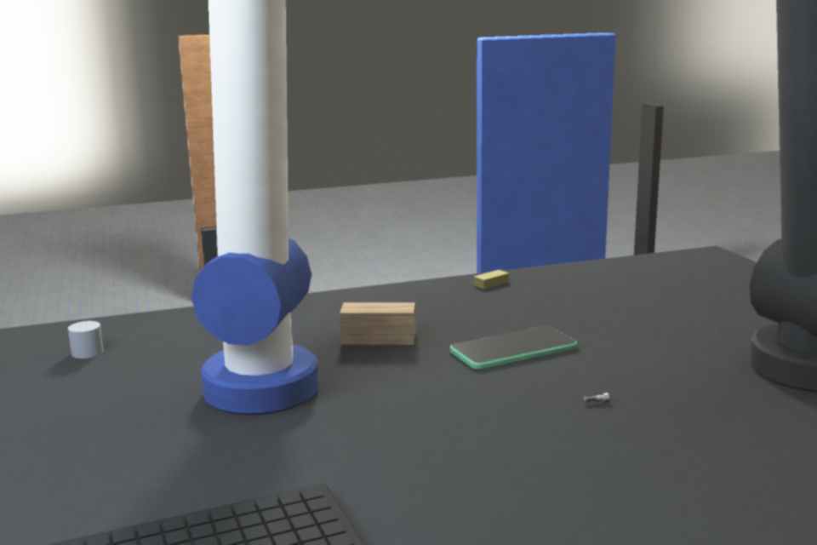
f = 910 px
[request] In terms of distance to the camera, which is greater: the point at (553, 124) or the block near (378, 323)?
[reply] The point at (553, 124).
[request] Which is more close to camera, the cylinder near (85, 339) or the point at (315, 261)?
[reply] The cylinder near (85, 339).
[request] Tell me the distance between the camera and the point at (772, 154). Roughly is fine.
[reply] 21 feet.
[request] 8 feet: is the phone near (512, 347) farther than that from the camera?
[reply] No.
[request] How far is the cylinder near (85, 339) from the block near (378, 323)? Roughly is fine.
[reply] 1 foot.
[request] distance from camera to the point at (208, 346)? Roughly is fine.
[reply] 4 feet.
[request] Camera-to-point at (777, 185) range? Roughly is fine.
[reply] 18 feet.
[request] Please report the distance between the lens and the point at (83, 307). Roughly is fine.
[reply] 12 feet.
